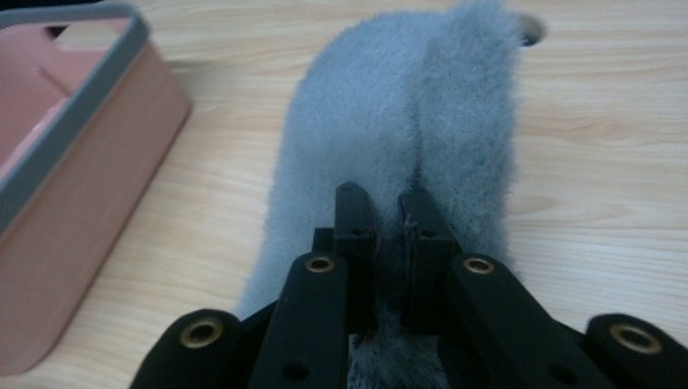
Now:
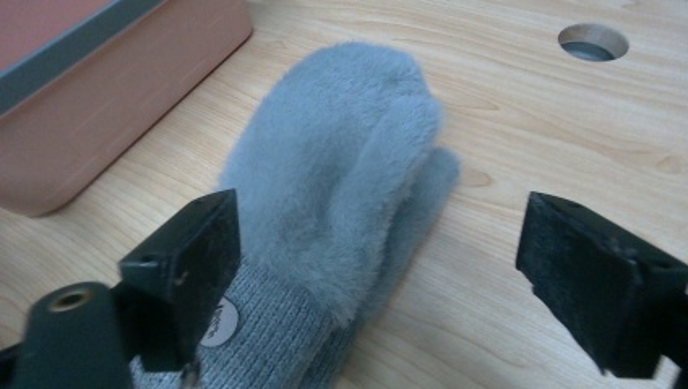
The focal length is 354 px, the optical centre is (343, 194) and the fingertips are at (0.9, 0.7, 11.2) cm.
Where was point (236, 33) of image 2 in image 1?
[176, 112]
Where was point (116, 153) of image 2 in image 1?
[90, 274]
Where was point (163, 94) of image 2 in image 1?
[121, 199]
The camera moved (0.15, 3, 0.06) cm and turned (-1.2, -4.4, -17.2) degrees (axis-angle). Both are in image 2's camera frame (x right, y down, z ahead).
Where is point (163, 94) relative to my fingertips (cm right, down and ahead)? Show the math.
Match in image 1: (121, 199)
Lens distortion: small
Without the rotation = (121, 199) rotated by (1.2, 4.4, 17.2) degrees = (166, 132)
Parallax in y = 132 - 94 = 38 px
Pixels from centre = 132 - 194 = -62 px
Depth = (focal length × move down - pixels from centre × move ahead) / parallax = (354 × 3 - (-62) × 0.06) / 38 = (1062 - (-3.72)) / 38 = 1065.72 / 38 = 28.0 cm
Right of the camera = (x - centre x) × depth / focal length = (163 - 343) × 28.0 / 354 = -14.2 cm
Down from the camera = (y - centre y) × depth / focal length = (94 - 194) × 28.0 / 354 = -7.9 cm
From the fingertips = (right, down, depth) - fingertips = (-14.2, -7.9, 28.0) - (0.9, 0.7, 11.2) = (-15.1, -8.6, 16.8) cm
Would the fingertips close on that exact spot? no
